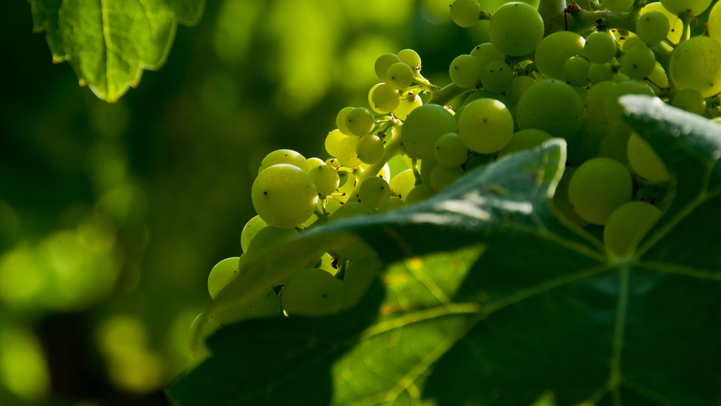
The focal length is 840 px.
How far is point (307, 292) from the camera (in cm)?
16.5
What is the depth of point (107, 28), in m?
0.224
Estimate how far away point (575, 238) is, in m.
0.128
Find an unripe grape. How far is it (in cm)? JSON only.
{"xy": [600, 189], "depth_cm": 14.5}
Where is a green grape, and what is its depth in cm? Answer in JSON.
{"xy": [247, 308], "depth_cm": 17.4}
